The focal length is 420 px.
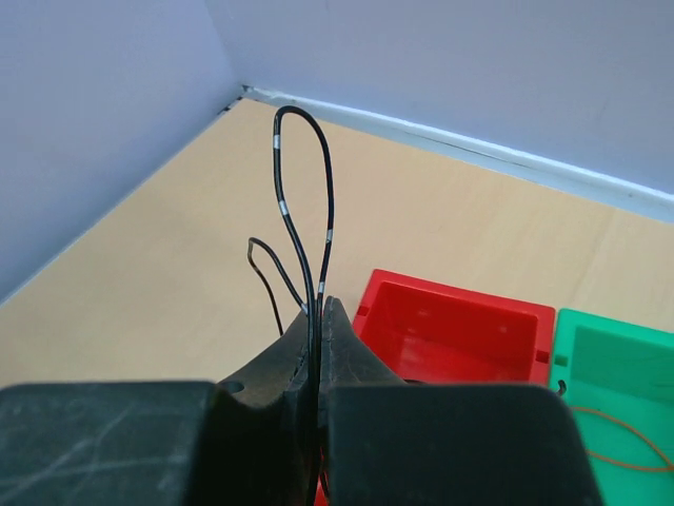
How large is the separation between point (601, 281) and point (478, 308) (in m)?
0.144

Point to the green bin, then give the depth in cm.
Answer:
[590, 337], 24.6 cm

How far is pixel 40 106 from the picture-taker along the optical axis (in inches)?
18.27

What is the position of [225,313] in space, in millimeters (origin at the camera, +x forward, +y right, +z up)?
(390, -106, -54)

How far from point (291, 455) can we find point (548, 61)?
15.72 inches

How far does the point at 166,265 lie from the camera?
0.443 m

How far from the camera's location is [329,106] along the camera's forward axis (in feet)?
1.819

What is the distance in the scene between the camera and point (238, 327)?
37.9cm

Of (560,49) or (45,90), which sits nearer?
(560,49)

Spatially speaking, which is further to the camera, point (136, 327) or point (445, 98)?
point (445, 98)

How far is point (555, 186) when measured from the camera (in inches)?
16.14

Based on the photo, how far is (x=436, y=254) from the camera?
38.3 centimetres

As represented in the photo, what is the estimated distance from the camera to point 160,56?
0.548m

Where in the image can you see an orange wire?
[626, 465]

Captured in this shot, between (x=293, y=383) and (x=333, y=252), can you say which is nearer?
(x=293, y=383)

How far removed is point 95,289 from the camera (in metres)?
0.442

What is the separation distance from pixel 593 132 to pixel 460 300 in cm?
23.4

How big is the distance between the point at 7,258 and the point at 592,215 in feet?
2.097

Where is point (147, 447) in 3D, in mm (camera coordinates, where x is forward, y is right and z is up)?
(31, -14, -14)
